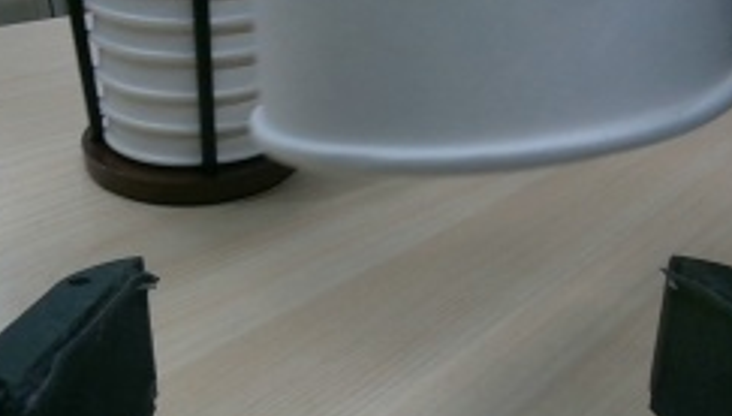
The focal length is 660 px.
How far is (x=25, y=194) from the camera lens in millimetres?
288

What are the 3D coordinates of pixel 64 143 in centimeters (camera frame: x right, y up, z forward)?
(-15.4, 3.3, 33.4)

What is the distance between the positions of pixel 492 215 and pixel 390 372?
0.112 metres

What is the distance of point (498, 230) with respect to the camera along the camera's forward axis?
284 millimetres

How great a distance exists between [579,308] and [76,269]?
18.7cm

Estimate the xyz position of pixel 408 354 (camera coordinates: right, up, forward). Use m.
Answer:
(0.014, -0.048, 0.214)

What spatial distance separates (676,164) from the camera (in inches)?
13.83

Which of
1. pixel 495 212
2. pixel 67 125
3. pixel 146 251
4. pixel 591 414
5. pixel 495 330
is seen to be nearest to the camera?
pixel 591 414

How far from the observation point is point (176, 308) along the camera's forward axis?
226 millimetres

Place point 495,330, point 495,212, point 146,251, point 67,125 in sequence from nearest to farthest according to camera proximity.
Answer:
point 495,330 < point 146,251 < point 495,212 < point 67,125

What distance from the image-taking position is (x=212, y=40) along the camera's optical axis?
259mm

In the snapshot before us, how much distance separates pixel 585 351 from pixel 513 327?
0.025 metres

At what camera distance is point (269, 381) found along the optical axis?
0.199 meters

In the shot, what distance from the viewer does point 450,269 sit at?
257mm

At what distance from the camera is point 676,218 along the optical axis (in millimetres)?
302

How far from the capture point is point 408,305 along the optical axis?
236mm

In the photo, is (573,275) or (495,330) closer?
(495,330)

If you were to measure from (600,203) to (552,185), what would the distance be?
0.024 meters

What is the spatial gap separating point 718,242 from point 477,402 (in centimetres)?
15.4

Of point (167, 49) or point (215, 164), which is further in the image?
point (215, 164)

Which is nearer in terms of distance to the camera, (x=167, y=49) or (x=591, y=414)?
(x=591, y=414)

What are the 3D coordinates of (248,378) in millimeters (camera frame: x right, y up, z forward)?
(-36, -53, 199)

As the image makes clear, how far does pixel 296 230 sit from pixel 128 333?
0.619ft
